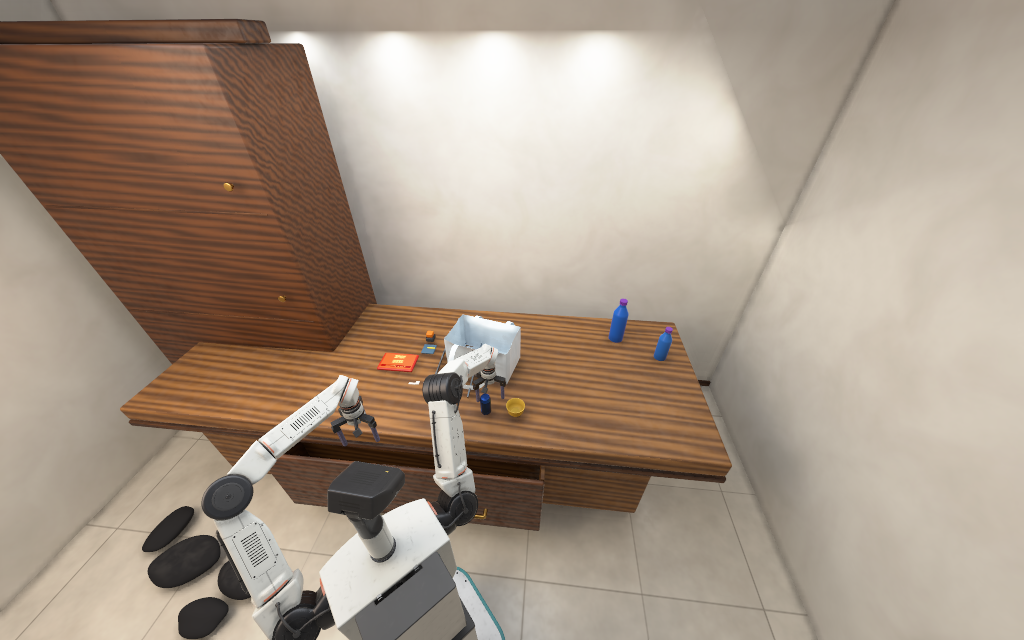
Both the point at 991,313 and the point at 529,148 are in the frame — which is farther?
the point at 529,148

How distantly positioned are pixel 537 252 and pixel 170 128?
1.832m

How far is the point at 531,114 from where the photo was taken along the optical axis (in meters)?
1.914

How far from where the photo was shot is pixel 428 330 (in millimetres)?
2237

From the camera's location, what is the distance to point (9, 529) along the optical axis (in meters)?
1.808

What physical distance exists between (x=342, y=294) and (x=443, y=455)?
4.623ft

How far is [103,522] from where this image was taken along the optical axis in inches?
83.95

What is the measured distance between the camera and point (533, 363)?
2.004 metres

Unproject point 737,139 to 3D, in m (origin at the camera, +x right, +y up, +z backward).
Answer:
(1.184, 0.947, -1.883)

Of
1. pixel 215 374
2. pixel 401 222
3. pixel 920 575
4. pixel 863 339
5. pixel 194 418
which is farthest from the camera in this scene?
pixel 401 222

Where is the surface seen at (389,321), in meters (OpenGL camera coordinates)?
(-0.789, -0.010, -2.311)

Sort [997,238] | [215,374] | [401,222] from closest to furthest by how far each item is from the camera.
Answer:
[997,238] → [215,374] → [401,222]

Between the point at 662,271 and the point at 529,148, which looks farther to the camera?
the point at 662,271

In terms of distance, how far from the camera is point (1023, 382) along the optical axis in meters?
1.036

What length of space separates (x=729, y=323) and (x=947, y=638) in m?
1.741

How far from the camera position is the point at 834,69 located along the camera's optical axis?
1670 mm

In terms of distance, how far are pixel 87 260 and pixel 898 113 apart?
383.7 centimetres

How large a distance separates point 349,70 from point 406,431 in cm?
187.2

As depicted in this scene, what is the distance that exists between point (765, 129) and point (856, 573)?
6.845 feet

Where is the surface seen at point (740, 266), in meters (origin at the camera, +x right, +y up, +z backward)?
(1.472, 0.345, -2.310)

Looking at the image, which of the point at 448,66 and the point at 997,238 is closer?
the point at 997,238

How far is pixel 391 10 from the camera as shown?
5.616 ft

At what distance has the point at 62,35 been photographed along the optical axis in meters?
1.377
